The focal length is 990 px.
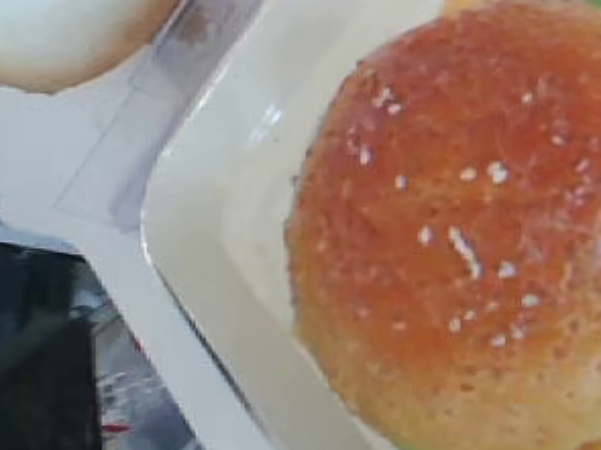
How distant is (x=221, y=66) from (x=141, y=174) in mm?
64

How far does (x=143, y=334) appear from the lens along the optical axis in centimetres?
34.1

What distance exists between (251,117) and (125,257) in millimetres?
74

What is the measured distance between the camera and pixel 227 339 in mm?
294

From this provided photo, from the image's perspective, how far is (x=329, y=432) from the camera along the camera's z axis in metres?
0.276

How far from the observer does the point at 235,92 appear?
31.0 cm

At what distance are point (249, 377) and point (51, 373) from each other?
0.575ft

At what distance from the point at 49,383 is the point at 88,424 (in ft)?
0.046

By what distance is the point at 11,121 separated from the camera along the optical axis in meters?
0.414

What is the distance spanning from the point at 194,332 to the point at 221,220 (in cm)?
4.3

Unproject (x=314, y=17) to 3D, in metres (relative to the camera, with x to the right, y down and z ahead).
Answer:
(0.004, -0.064, 0.304)

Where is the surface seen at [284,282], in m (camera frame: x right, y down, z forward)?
(-0.005, 0.017, 0.307)

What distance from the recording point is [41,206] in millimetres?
391

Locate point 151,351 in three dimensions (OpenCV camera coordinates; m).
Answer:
(-0.048, 0.041, 0.337)

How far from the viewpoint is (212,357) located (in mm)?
292

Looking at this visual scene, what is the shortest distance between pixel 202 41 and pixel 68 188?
0.081 metres

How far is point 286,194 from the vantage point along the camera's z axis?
315 mm

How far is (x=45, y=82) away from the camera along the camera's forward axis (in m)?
0.337
